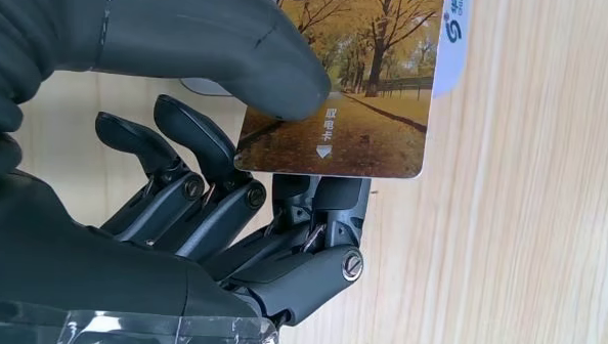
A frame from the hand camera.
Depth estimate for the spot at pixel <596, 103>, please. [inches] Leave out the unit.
9.9

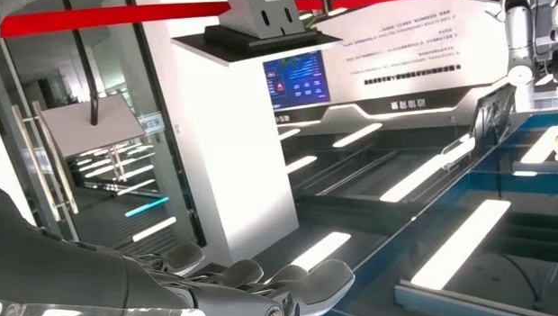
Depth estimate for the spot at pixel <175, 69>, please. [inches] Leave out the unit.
121.7

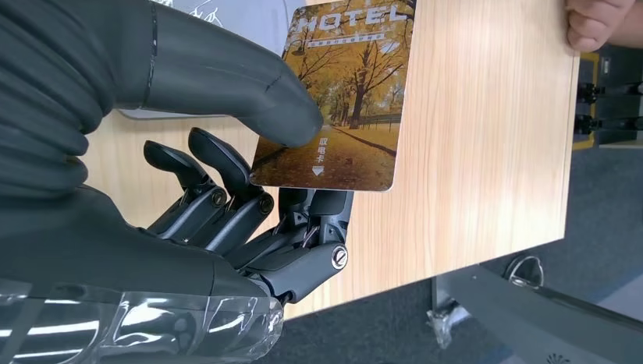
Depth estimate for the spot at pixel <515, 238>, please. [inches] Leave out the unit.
16.8

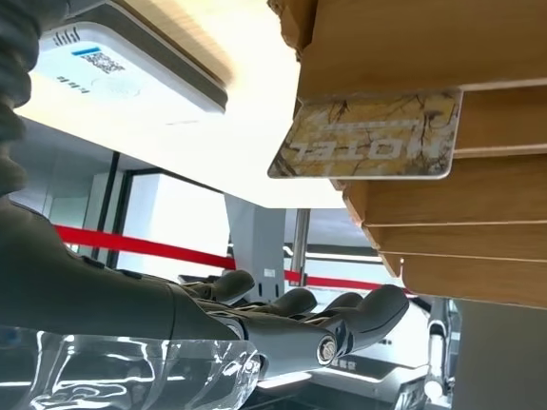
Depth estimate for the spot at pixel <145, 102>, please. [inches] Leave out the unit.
11.7

